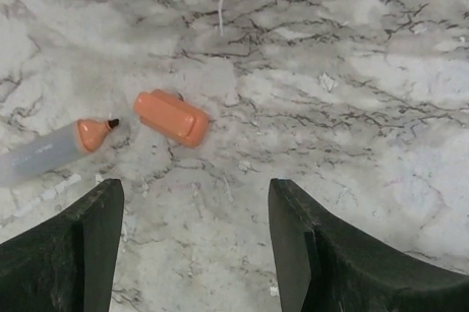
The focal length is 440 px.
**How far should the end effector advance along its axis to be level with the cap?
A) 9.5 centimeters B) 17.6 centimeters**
A

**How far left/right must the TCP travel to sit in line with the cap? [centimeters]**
1.8 centimeters to the left

